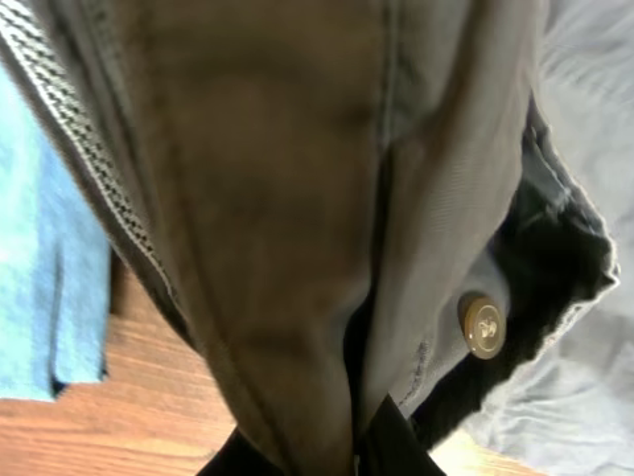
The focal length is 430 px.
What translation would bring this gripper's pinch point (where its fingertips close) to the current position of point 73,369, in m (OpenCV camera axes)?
(-0.143, 0.042, 0.155)

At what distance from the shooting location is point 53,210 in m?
0.222

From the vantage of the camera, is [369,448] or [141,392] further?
[141,392]

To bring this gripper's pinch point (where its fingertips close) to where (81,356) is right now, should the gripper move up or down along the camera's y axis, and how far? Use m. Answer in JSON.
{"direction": "down", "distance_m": 0.034}

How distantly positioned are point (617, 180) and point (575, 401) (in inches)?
5.22

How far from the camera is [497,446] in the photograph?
280 mm

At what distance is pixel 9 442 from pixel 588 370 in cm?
41.8

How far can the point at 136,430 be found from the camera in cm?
32.0

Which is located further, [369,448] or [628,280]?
[628,280]

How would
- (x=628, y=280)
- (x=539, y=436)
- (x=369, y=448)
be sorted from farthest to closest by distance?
(x=539, y=436), (x=628, y=280), (x=369, y=448)

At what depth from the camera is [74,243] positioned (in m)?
0.227

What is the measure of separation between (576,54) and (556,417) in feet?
0.681

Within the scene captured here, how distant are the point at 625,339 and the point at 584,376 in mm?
31

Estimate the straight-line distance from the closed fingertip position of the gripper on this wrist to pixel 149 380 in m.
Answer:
0.249

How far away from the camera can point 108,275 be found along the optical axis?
243 millimetres

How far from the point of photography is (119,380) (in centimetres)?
30.6

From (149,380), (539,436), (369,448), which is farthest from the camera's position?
(149,380)

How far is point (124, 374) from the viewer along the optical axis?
30.4 centimetres

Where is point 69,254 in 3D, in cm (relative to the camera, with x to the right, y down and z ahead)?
(-13.1, 0.9, 22.9)

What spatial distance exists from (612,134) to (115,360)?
13.12 inches

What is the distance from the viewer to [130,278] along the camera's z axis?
0.278 metres

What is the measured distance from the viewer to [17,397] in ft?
0.817

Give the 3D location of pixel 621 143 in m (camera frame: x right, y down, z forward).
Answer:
(0.154, -0.048, 0.212)

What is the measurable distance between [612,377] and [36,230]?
12.99 inches

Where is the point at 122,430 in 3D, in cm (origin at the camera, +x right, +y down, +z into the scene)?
(-14.6, 14.4, 32.1)

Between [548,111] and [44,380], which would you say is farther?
[44,380]

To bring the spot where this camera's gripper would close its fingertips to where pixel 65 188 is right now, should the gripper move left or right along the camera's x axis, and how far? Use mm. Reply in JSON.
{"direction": "left", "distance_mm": 128}
